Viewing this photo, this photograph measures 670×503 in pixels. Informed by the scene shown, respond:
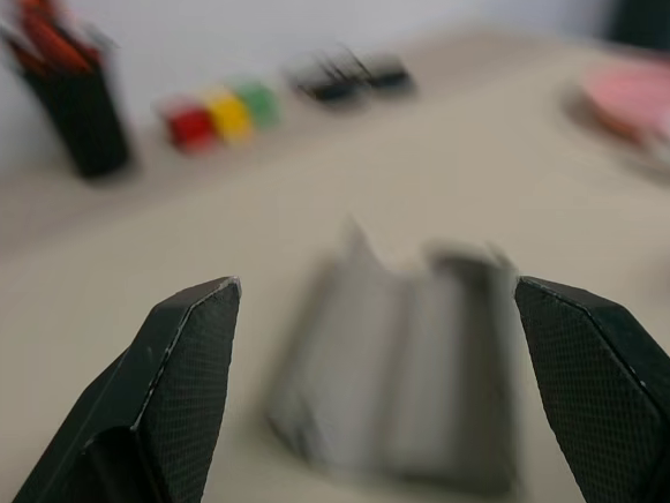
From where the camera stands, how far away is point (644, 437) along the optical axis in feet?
0.199

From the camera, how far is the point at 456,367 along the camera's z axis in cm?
25.1

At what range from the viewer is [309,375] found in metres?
0.250

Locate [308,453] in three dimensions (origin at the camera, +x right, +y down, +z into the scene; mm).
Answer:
(-13, 98, 219)

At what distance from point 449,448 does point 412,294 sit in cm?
10.4

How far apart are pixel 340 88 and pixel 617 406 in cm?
55.6

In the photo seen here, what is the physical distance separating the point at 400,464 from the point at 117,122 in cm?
41.8

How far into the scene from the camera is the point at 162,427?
2.47 inches

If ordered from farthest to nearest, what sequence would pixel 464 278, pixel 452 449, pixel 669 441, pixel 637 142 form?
pixel 637 142, pixel 464 278, pixel 452 449, pixel 669 441

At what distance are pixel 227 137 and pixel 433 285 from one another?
314 mm

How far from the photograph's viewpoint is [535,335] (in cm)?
9.5

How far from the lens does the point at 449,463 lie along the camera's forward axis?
0.688 ft

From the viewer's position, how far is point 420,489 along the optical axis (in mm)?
203

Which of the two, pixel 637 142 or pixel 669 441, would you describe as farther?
pixel 637 142

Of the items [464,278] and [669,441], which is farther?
[464,278]

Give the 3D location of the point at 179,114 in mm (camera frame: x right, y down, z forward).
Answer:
(-170, -150, 494)

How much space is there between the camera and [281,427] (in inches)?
9.02

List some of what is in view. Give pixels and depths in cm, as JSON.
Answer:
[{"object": "grey oblong hard-shell case", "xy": [411, 366], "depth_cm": 25.4}]
